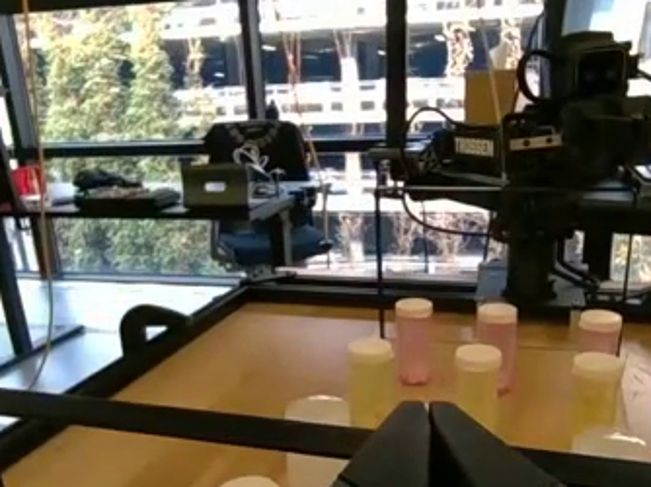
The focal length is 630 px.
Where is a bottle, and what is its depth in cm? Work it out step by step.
Location: (412, 337)
Edge pixels: (413, 299), (413, 384)
Size in the image = 384 - 299 = 85 px
True size ≈ 6.6 cm
Distance = focal length × true size / size in the image = 630 × 6.6 / 85 = 48.9 cm
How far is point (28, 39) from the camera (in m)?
3.074
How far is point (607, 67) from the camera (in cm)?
57.1
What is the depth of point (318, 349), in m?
0.669
